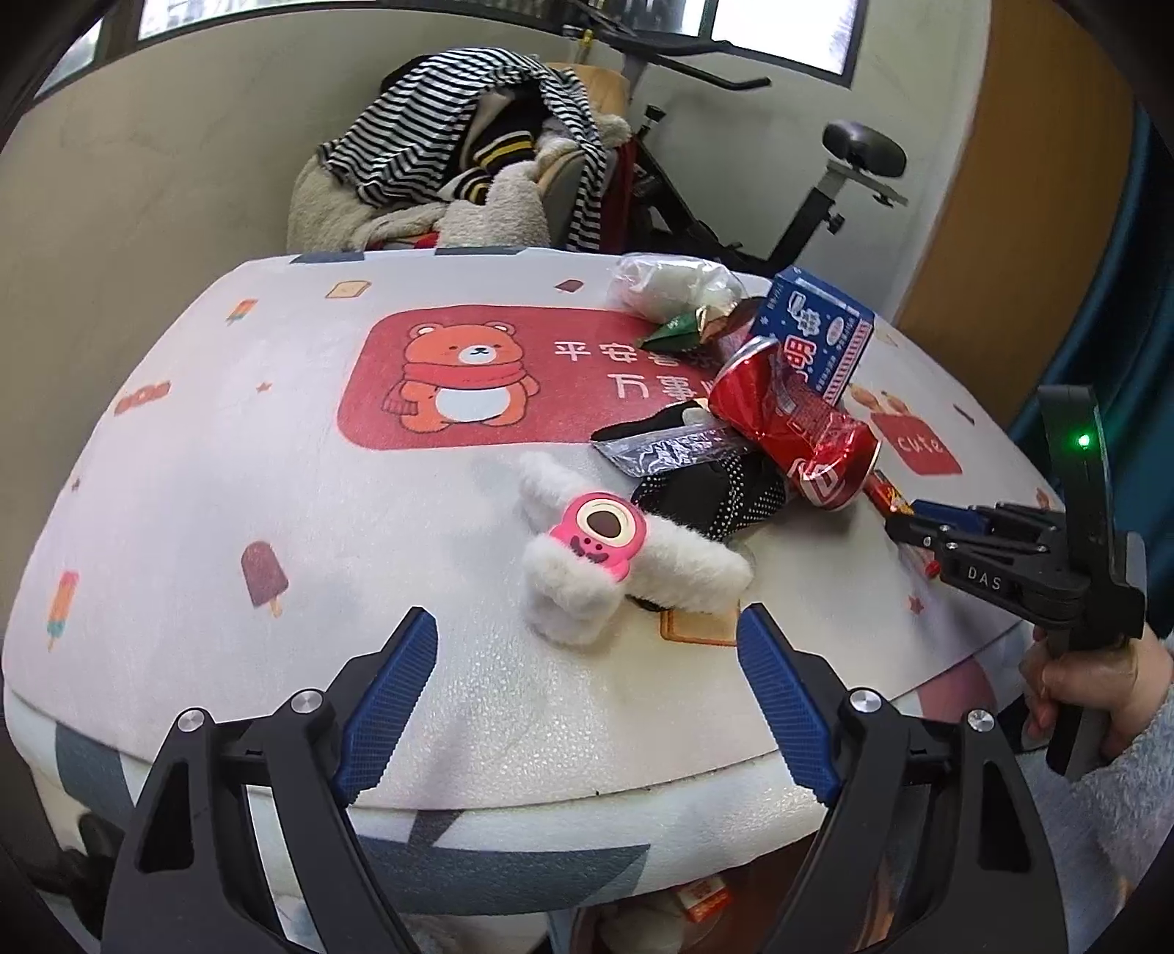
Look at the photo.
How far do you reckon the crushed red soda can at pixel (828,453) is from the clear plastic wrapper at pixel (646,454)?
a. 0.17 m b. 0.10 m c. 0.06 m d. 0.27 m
b
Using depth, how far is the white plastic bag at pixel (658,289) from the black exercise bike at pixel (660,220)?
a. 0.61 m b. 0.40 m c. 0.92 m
c
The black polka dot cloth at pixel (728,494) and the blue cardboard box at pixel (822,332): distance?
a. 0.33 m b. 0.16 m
b
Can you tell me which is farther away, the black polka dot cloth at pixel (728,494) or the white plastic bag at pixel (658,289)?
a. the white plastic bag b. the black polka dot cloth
a
